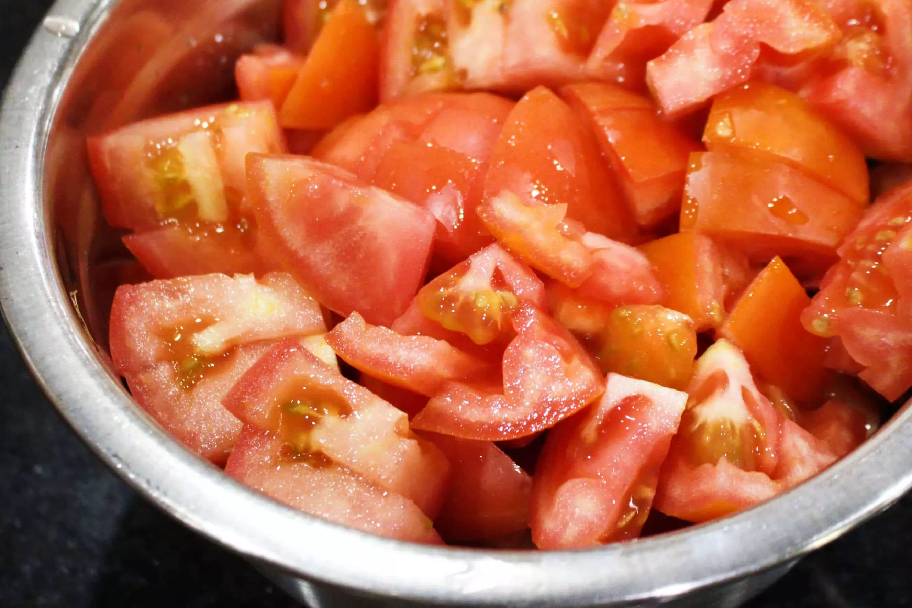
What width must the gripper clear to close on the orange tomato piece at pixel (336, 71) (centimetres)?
1.6

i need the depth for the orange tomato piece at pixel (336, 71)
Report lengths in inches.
14.5

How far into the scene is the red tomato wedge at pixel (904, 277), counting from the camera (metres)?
0.314

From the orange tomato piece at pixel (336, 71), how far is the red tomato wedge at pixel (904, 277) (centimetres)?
12.4

